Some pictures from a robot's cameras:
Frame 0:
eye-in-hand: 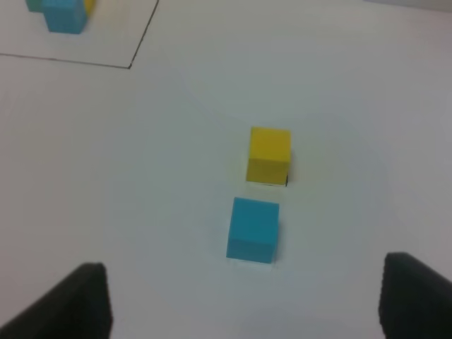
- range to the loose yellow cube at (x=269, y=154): 41.3 cm.
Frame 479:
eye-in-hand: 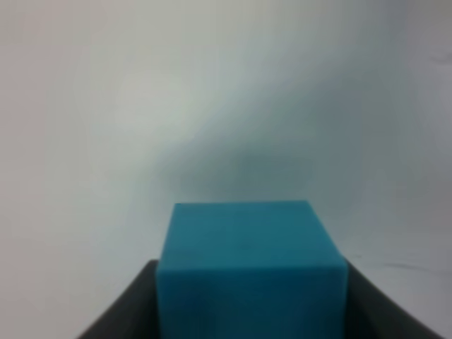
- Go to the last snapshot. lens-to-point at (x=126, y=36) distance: 17.1 cm.
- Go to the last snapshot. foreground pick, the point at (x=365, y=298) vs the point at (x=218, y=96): The point at (x=365, y=298).
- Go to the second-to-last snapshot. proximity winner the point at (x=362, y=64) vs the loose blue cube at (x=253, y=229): The loose blue cube at (x=253, y=229).
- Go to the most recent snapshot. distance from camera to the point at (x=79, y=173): 18.6 cm.
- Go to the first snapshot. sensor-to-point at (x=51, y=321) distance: 8.7 cm.
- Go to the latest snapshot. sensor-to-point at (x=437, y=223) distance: 18.2 cm.
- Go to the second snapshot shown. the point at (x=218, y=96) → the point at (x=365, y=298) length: 10.0 cm.
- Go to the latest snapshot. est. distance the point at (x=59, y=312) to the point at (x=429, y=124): 15.0 cm.
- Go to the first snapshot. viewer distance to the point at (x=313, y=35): 59.9 cm.
